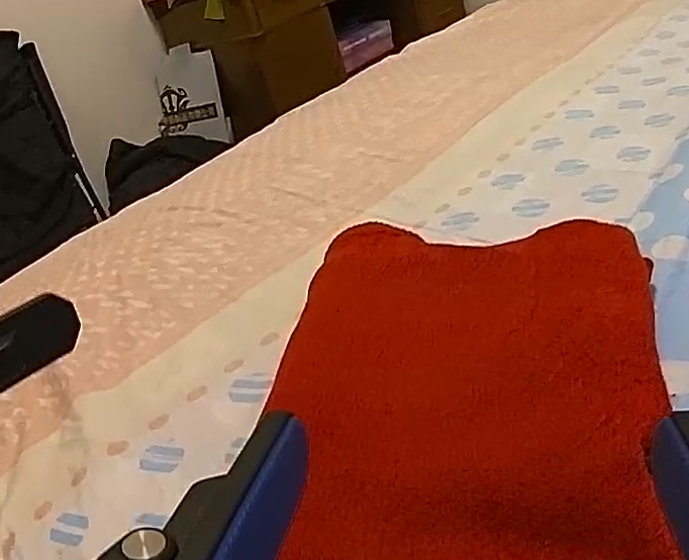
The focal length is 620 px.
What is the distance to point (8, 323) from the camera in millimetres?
156

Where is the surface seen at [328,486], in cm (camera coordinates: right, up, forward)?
(-0.8, -7.9, 23.1)

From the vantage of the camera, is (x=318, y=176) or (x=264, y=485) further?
(x=318, y=176)

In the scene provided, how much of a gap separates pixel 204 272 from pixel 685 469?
0.471 metres

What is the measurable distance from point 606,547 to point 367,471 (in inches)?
3.71

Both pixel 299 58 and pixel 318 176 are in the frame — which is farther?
pixel 299 58

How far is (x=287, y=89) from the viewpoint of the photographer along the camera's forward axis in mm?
1932

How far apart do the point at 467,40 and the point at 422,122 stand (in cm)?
35.3

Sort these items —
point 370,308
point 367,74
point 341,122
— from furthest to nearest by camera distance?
point 367,74, point 341,122, point 370,308

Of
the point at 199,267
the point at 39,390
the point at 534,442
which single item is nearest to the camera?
the point at 534,442

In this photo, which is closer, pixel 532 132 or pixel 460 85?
pixel 532 132

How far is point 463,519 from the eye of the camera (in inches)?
8.02

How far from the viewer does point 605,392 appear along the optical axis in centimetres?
21.9

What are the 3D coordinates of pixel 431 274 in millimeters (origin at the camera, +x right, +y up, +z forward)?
(49, 3, 350)

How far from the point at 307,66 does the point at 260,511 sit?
2.004 m

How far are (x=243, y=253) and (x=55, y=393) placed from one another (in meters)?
0.203

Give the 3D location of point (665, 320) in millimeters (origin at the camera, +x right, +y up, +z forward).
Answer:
(184, -25, 325)

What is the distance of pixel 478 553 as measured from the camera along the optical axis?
195mm

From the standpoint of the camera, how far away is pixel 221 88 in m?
2.051

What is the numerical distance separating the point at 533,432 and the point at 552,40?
765 millimetres

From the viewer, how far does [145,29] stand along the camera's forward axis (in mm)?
2067

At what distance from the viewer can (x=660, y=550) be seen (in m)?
0.167

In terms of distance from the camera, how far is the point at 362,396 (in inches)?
10.70
